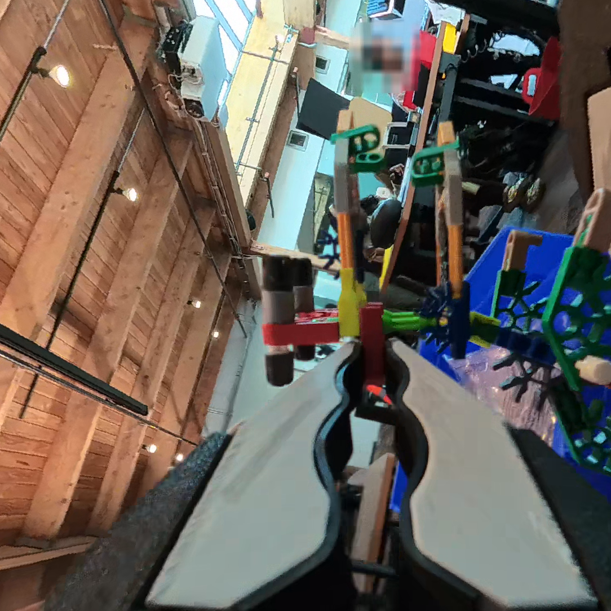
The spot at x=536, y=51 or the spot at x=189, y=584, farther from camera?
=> the spot at x=536, y=51
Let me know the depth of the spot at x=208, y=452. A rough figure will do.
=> 0.1 m
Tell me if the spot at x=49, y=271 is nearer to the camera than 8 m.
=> yes
